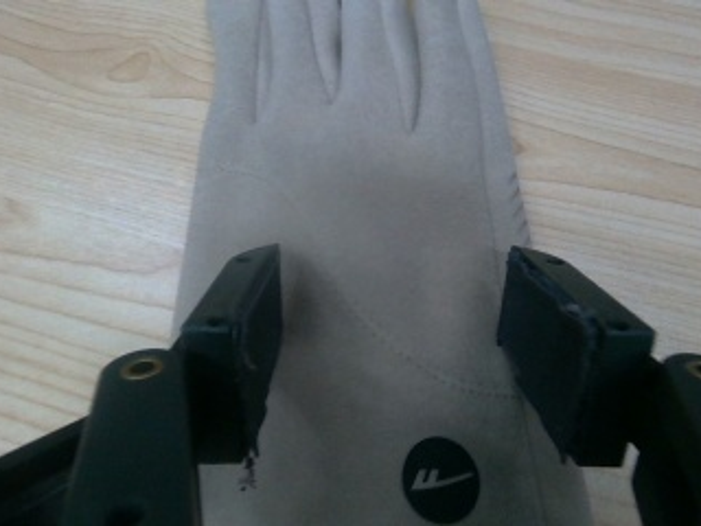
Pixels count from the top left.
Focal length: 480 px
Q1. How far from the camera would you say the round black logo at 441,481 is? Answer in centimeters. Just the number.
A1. 7.9

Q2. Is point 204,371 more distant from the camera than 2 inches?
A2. Yes

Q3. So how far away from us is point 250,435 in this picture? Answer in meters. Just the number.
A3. 0.071

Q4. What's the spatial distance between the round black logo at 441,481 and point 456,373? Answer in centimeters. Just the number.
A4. 1.9

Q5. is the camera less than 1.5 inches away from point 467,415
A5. No

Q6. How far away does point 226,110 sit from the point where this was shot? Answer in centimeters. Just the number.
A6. 12.6

